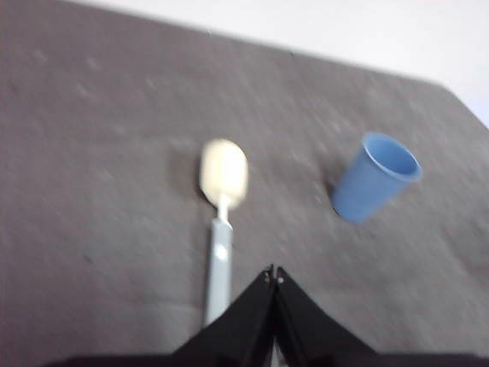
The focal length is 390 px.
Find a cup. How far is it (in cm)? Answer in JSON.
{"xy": [375, 176], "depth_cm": 47.1}
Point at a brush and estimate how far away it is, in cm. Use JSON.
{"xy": [222, 220], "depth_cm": 42.7}
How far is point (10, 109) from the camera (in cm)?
43.7
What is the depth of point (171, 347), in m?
0.33
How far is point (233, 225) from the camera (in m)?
0.45
